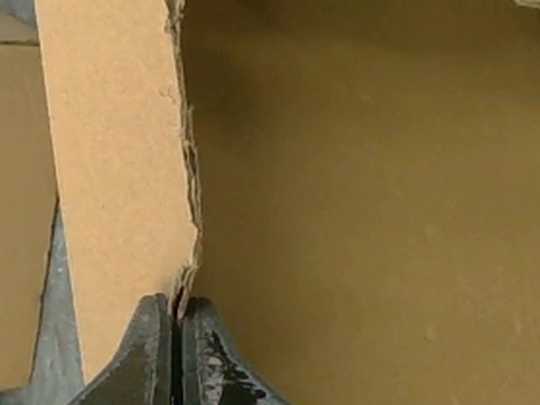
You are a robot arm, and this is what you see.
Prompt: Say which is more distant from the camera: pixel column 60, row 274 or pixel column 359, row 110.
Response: pixel column 60, row 274

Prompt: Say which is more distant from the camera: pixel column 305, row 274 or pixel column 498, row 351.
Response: pixel column 498, row 351

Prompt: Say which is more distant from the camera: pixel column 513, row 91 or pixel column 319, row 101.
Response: pixel column 513, row 91

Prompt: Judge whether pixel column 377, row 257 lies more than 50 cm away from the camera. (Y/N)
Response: N

